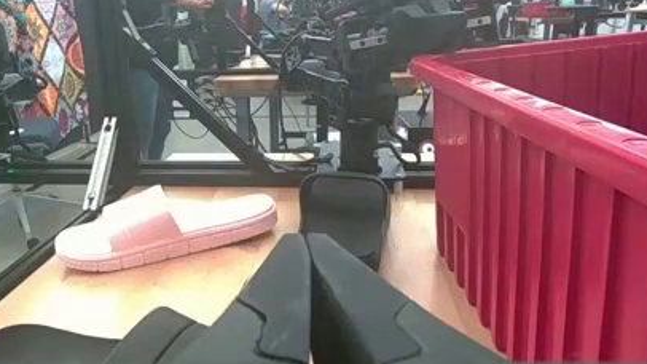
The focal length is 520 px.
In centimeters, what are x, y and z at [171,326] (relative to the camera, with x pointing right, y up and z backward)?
(-9.3, -8.8, -30.7)

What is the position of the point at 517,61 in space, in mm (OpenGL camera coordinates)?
(193, 121, -546)

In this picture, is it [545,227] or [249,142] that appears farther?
[249,142]

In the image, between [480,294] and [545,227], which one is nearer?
[545,227]

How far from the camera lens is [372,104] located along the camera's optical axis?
2.363ft

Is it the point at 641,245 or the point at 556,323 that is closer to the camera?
the point at 641,245

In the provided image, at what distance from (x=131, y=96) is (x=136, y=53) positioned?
0.213 ft

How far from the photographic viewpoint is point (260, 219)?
587 millimetres

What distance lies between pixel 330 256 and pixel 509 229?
293 mm

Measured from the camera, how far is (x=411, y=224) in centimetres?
63.2

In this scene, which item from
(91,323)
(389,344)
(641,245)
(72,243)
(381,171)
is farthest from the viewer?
(381,171)

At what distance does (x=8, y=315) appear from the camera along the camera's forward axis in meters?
0.438

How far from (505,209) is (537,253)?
52 millimetres

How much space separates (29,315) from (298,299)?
460 mm

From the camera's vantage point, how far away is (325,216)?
576 millimetres

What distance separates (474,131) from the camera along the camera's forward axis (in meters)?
0.402

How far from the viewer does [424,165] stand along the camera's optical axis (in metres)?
0.788

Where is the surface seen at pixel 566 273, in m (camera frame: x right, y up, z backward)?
(0.123, -0.047, -0.281)

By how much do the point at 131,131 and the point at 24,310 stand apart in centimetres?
37.6

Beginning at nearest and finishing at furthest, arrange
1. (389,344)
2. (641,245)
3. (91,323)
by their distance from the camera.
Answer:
(389,344) < (641,245) < (91,323)

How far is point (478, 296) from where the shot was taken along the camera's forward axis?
431mm

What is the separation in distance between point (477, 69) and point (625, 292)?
35.0cm

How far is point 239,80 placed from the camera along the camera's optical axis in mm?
1983
